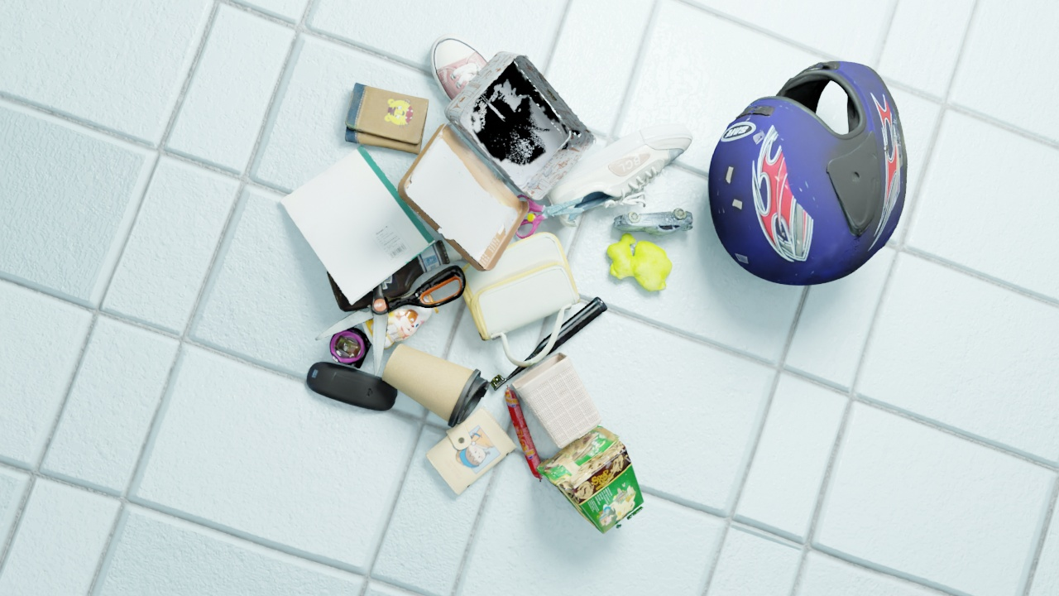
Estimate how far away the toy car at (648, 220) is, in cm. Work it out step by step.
Opposite edges: (613, 225), (692, 220)
Physical size across the view ≈ 12.1 cm
Size in the image = √((692 − 613)² + (225 − 220)²) = 79 px
Focal length ≈ 760 px
Depth = focal length × physical size / size in the image = 760 × 12.1 / 79 = 116.4 cm
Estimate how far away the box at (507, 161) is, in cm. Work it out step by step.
Opposite edges: (549, 83), (432, 228)
Physical size across the view ≈ 25.8 cm
Size in the image = √((549 − 432)² + (228 − 83)²) = 186 px
Depth = focal length × physical size / size in the image = 760 × 25.8 / 186 = 105.4 cm
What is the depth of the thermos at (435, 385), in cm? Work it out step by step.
Opposite edges: (394, 349), (476, 406)
Physical size across the view ≈ 14.6 cm
Size in the image = √((476 − 394)² + (406 − 349)²) = 100 px
Depth = focal length × physical size / size in the image = 760 × 14.6 / 100 = 111.0 cm
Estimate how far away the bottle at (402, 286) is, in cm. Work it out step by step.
Opposite edges: (336, 304), (459, 267)
Physical size across the view ≈ 19.1 cm
Size in the image = √((459 − 336)² + (304 − 267)²) = 128 px
Depth = focal length × physical size / size in the image = 760 × 19.1 / 128 = 113.4 cm
